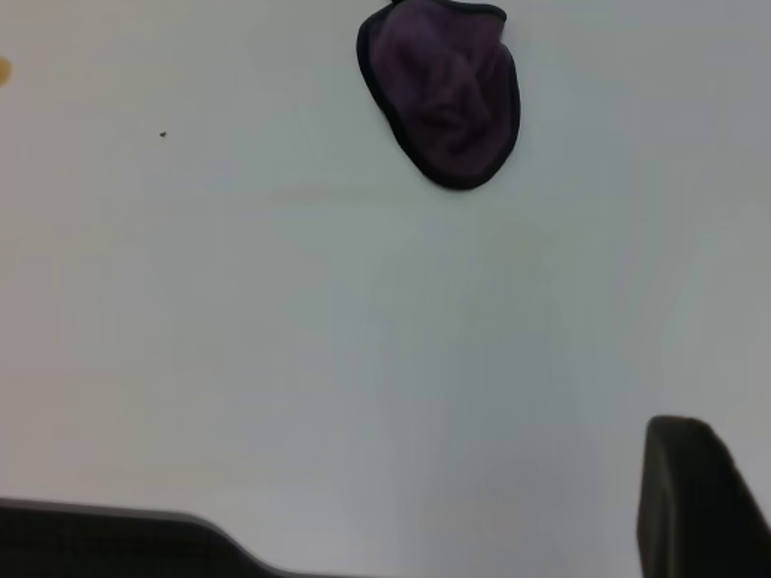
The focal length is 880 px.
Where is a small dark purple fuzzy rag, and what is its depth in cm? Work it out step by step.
Position in the image: (434, 61)
Edges: (357, 55), (518, 110)
Apparent span = √((518 - 357)² + (110 - 55)²) = 170 px
Physical span ≈ 12.1 cm
Depth = focal length · physical span / apparent span = 880 · 12.1 / 170 = 62.6 cm
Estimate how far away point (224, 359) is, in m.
0.505
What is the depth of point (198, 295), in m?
0.525
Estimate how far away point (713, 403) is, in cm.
51.1
